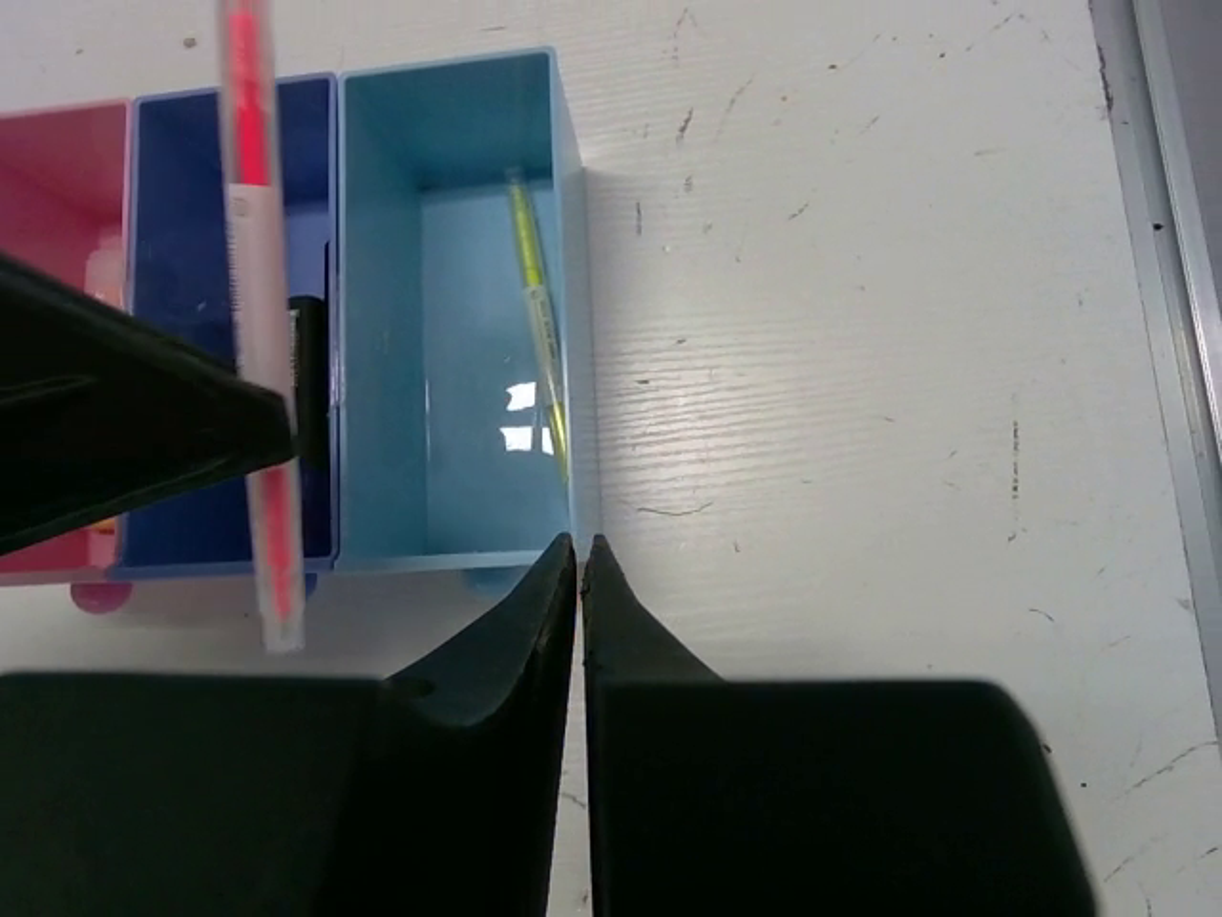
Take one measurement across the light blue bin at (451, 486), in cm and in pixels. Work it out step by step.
Real size ≈ 16.6 cm
Opposite edges: (456, 61), (468, 568)
Apparent size = √((468 - 456)² + (568 - 61)²) = 507 px
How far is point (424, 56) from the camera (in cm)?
32.6
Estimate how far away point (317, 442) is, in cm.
29.2
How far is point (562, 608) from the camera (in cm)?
10.8
